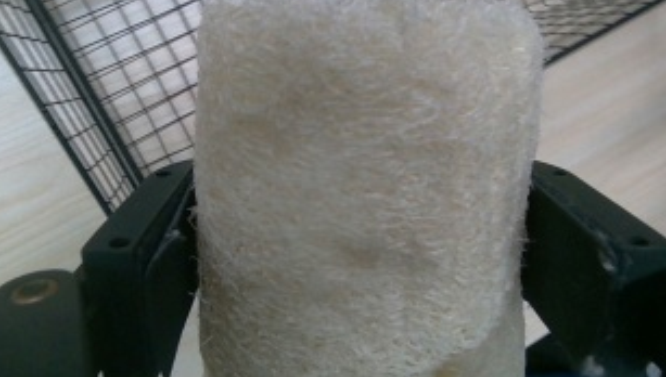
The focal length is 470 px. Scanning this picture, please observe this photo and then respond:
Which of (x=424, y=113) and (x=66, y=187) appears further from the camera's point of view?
(x=66, y=187)

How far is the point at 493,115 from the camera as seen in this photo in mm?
71

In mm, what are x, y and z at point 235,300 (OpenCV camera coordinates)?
(-16, 18, 79)

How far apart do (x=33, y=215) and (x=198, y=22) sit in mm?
127

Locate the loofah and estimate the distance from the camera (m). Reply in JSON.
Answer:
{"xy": [365, 204], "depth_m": 0.072}

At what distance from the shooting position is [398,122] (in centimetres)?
6.8

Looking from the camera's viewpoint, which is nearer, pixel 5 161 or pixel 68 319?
pixel 68 319

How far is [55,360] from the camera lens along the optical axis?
53mm

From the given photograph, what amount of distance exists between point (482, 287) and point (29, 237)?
0.760ft

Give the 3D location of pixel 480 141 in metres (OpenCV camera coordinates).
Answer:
(0.022, -0.007, 0.071)

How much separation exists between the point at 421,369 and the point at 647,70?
35.5cm

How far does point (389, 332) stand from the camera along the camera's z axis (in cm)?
7.6

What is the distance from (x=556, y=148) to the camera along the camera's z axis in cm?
32.7

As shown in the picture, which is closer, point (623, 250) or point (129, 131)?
point (623, 250)

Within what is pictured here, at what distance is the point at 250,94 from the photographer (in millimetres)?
69

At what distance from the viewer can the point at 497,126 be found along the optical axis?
72 millimetres

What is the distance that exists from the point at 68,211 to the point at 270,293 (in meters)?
0.199

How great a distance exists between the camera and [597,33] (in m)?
0.220
